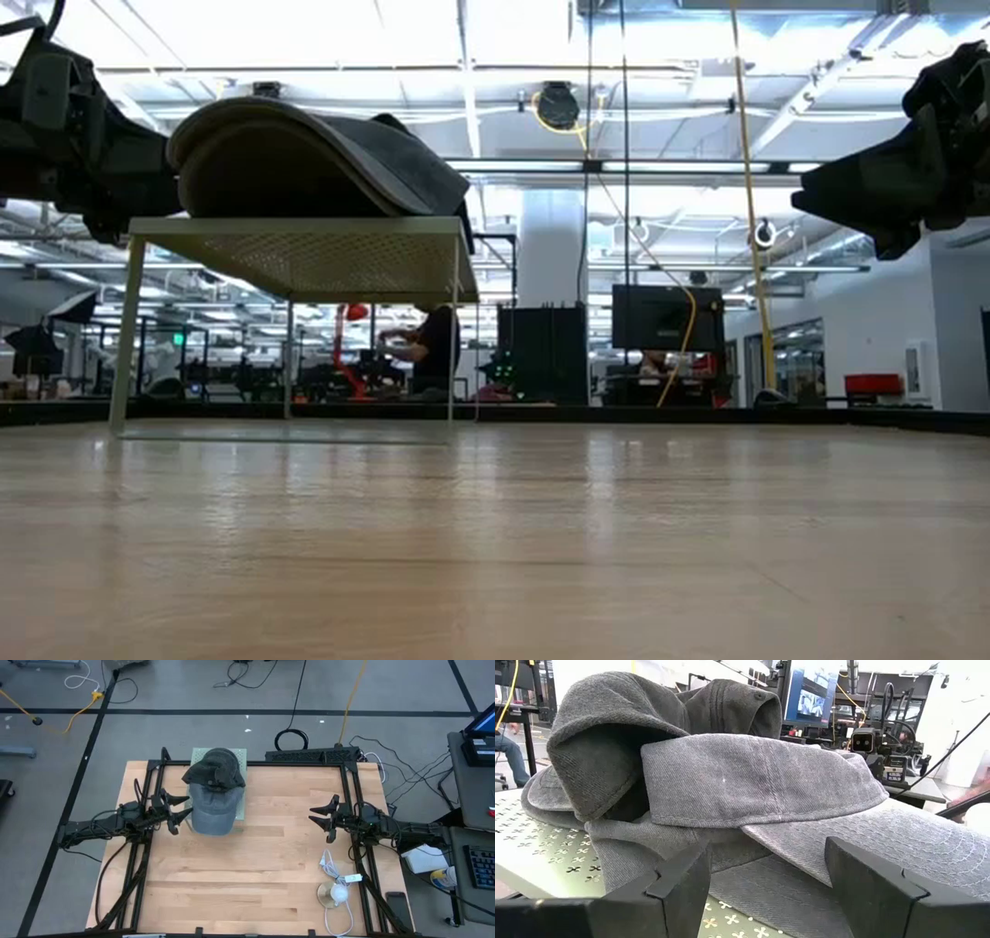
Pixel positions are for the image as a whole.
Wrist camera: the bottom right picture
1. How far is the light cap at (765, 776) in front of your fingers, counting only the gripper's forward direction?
In the gripper's forward direction, the gap from the tips to the light cap at (765, 776) measures 29 mm.
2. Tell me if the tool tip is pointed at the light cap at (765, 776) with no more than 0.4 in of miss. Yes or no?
No.
